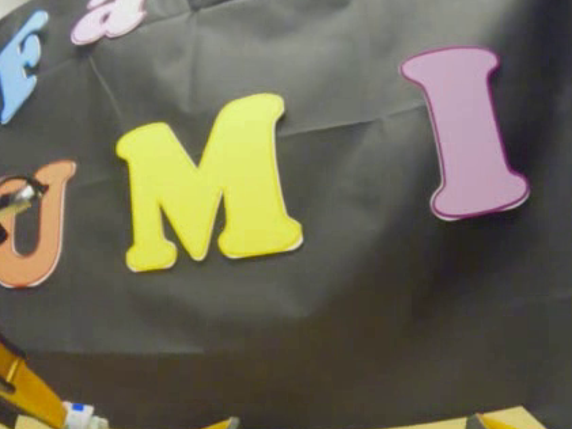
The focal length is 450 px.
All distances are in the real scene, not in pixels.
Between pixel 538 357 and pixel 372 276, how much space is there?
12.50 inches

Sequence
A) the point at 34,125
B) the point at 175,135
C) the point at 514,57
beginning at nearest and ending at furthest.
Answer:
the point at 514,57 → the point at 175,135 → the point at 34,125

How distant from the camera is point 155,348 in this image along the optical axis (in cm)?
77.0

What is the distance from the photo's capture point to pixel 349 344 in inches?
26.76

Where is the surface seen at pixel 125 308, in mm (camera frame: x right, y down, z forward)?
(-324, 206, 806)

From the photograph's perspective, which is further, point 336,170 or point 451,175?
point 336,170

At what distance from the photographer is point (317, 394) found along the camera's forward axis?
0.69 meters

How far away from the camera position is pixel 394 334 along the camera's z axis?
2.166 feet

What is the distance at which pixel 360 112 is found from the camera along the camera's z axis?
70.5 centimetres

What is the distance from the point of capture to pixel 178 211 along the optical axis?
2.673ft

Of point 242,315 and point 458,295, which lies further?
point 242,315

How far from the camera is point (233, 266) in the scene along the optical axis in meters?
0.77

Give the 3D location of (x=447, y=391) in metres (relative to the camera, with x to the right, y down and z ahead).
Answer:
(0.259, 0.336, 0.631)

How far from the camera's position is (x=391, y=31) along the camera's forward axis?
70.7 cm

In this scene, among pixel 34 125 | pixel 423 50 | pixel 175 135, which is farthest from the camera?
pixel 34 125

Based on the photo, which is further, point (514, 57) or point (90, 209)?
point (90, 209)

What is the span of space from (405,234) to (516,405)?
0.39m

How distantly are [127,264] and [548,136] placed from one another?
0.81 metres

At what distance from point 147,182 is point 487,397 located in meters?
0.77

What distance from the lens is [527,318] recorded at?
1.931ft

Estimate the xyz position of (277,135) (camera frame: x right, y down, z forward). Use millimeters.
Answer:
(-17, -159, 759)

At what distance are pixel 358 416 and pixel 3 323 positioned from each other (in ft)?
2.82

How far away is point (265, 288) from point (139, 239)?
0.954 ft
